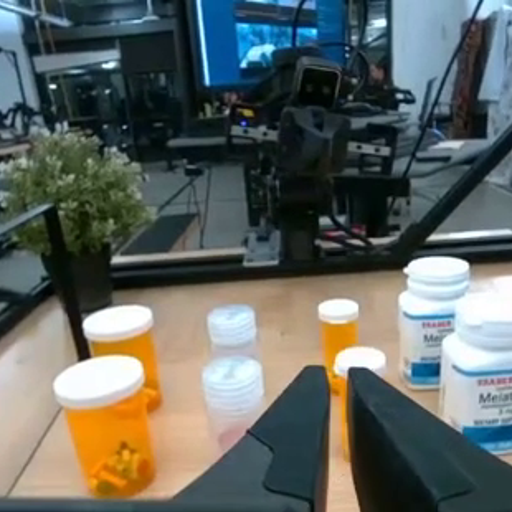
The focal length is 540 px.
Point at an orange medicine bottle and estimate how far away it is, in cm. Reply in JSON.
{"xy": [98, 387], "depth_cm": 26.9}
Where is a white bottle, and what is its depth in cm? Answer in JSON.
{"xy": [494, 374], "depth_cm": 27.4}
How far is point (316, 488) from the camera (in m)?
0.07
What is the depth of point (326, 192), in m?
0.72
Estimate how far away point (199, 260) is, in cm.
81.8
